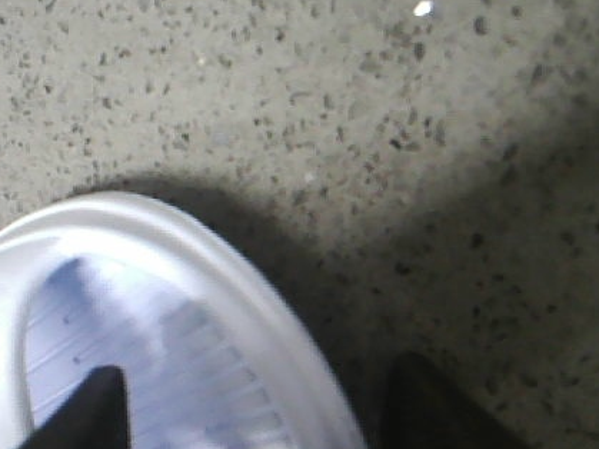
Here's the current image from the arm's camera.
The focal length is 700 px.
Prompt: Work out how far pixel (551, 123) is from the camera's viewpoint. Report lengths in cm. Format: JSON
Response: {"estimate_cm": 11.4}

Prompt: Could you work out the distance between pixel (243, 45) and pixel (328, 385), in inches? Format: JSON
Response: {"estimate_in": 2.7}

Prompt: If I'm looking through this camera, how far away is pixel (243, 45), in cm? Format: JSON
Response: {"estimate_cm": 13.9}

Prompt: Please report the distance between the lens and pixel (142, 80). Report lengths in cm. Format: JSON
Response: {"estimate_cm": 15.1}

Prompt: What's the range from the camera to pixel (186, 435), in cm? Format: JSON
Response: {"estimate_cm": 14.3}

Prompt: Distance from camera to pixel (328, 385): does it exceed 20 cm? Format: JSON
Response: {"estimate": false}

